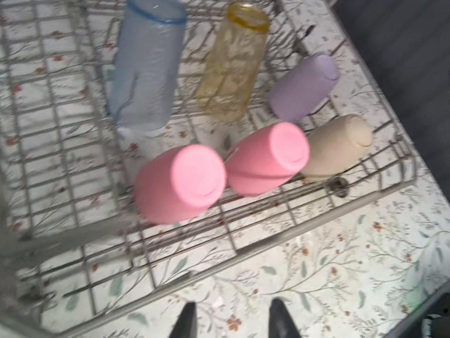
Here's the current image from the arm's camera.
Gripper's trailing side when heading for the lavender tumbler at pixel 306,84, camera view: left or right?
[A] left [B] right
A
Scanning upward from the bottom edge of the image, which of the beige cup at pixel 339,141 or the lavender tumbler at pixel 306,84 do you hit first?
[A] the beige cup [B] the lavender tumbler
A
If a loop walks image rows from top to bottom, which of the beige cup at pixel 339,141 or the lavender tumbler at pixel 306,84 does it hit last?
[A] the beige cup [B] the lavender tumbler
A
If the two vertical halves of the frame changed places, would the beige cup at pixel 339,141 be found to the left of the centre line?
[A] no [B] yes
B
